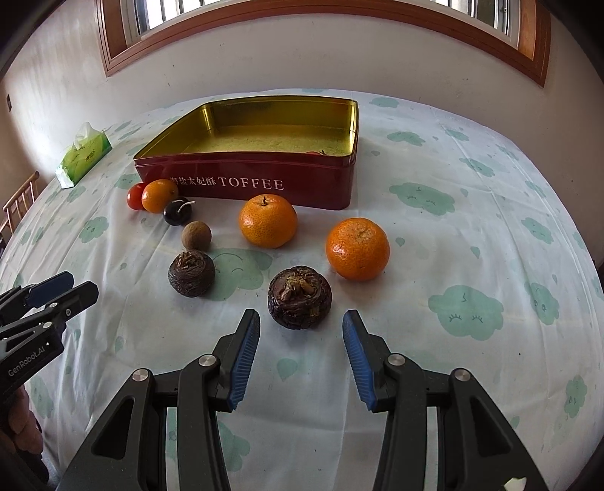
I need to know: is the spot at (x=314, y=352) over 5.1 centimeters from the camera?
yes
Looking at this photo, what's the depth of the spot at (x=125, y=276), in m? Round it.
The camera is 0.16 meters from the spot at (x=125, y=276).
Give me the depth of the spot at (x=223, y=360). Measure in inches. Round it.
About 3 inches from the camera.
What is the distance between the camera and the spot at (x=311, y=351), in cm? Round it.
Estimated at 13 centimeters.
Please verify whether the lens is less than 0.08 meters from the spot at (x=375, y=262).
no
